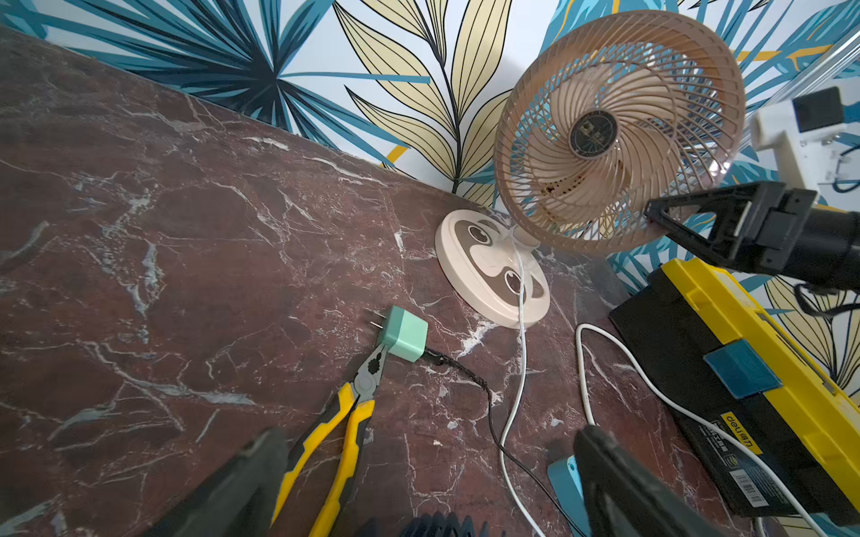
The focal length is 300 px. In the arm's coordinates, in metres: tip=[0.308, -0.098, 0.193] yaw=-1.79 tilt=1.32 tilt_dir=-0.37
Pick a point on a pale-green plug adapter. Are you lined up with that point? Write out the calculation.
Pale-green plug adapter: at (404, 332)
Where the gripper would land if lowered straight down: (293, 524)
Error right in the picture ≈ 0.058 m
Error up in the picture ≈ 0.145 m
Picture right, in the arm's axes = (cos(yaw), sin(yaw)) = (cos(-1.79), sin(-1.79)) = (-0.217, -0.976)
Picture up, in the arm's axes = (-sin(yaw), cos(yaw)) = (0.976, -0.217)
Move = error right · picture right + error up · picture up = 0.058 · (-0.217, -0.976) + 0.145 · (0.976, -0.217) = (0.129, -0.088) m
New position = tip + move = (0.308, -0.098) + (0.129, -0.088) = (0.437, -0.186) m
Length of the move = √(0.129² + (-0.088)²) = 0.156 m
Lined up (within 0.02 m)? 0.156 ≥ 0.02, so no
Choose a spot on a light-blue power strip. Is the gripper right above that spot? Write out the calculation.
Light-blue power strip: at (565, 479)
Where the gripper would land if lowered straight down: (293, 524)
Error right in the picture ≈ 0.253 m
Error up in the picture ≈ 0.048 m
Picture right, in the arm's axes = (cos(yaw), sin(yaw)) = (cos(-1.79), sin(-1.79)) = (-0.217, -0.976)
Picture up, in the arm's axes = (-sin(yaw), cos(yaw)) = (0.976, -0.217)
Move = error right · picture right + error up · picture up = 0.253 · (-0.217, -0.976) + 0.048 · (0.976, -0.217) = (-0.008, -0.257) m
New position = tip + move = (0.308, -0.098) + (-0.008, -0.257) = (0.300, -0.355) m
Length of the move = √((-0.008)² + (-0.257)²) = 0.257 m
Lined up (within 0.02 m)? 0.257 ≥ 0.02, so no
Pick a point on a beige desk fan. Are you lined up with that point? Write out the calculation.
Beige desk fan: at (619, 130)
Where the gripper would land if lowered straight down: (293, 524)
Error right in the picture ≈ 0.207 m
Error up in the picture ≈ 0.322 m
Picture right, in the arm's axes = (cos(yaw), sin(yaw)) = (cos(-1.79), sin(-1.79)) = (-0.217, -0.976)
Picture up, in the arm's axes = (-sin(yaw), cos(yaw)) = (0.976, -0.217)
Move = error right · picture right + error up · picture up = 0.207 · (-0.217, -0.976) + 0.322 · (0.976, -0.217) = (0.269, -0.272) m
New position = tip + move = (0.308, -0.098) + (0.269, -0.272) = (0.577, -0.370) m
Length of the move = √(0.269² + (-0.272)²) = 0.383 m
Lined up (within 0.02 m)? 0.383 ≥ 0.02, so no
